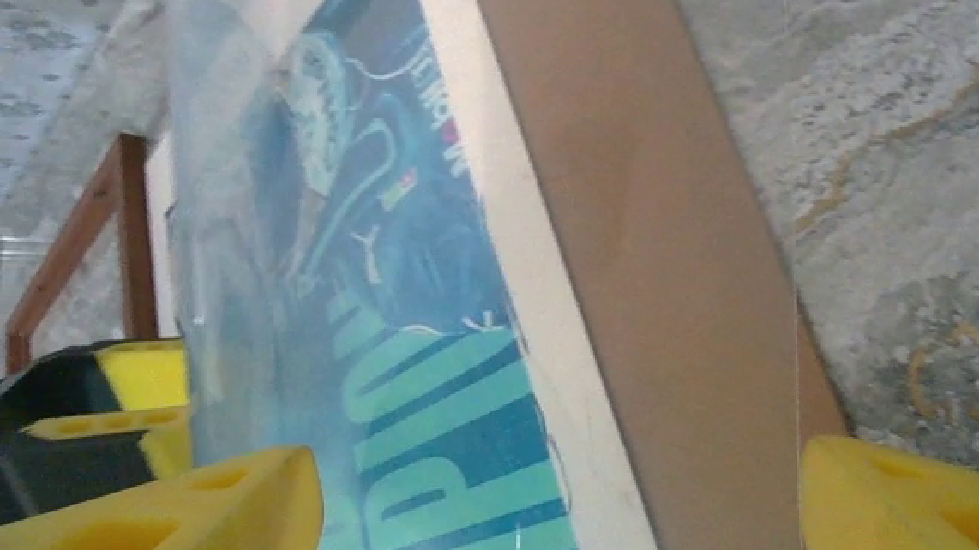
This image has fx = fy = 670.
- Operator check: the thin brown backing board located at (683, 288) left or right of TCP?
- right
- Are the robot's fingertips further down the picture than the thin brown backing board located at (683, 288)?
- yes
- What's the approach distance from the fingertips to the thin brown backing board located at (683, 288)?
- 7.0 cm
